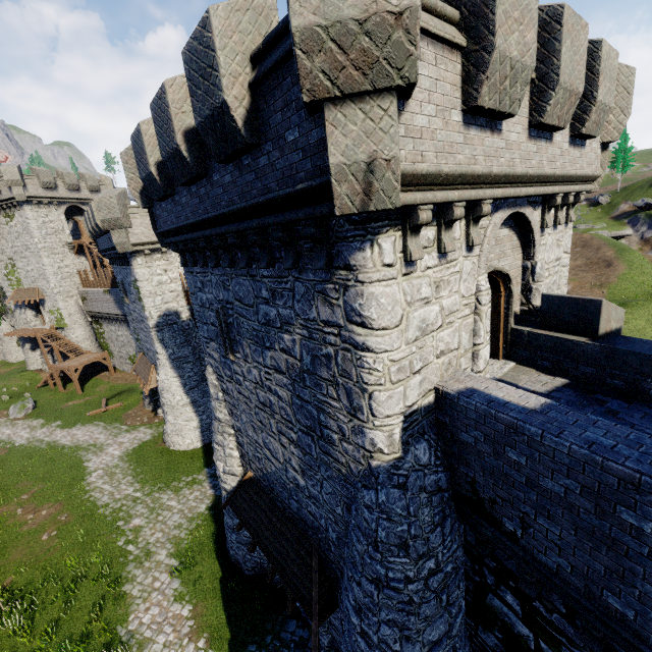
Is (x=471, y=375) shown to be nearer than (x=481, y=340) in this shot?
Yes

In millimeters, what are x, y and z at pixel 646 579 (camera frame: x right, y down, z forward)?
(4050, 3200, 4121)

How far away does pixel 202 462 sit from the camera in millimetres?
21750

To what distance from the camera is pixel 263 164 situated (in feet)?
18.3

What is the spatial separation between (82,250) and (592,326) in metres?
48.6

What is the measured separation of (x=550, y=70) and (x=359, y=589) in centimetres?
1118

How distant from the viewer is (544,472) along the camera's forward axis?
498cm

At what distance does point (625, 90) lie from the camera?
361 inches

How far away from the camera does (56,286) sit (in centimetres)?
3700

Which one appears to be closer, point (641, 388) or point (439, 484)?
point (439, 484)

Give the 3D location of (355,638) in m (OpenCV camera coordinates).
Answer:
(0.67, 7.17, 7.48)

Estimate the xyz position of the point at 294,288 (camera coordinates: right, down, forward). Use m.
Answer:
(-0.65, -0.77, 6.77)

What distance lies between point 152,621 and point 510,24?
65.9 feet

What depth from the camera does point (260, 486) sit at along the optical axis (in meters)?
11.7

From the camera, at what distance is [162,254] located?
20953 mm

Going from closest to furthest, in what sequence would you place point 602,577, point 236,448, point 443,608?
1. point 602,577
2. point 443,608
3. point 236,448

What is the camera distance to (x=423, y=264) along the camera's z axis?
5801mm

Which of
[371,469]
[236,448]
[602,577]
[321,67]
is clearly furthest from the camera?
[236,448]

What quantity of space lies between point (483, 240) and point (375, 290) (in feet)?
11.0

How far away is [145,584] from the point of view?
1420cm

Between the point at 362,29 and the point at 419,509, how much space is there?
7309 millimetres

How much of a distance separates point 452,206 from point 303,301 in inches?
127

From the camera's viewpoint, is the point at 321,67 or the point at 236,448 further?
the point at 236,448
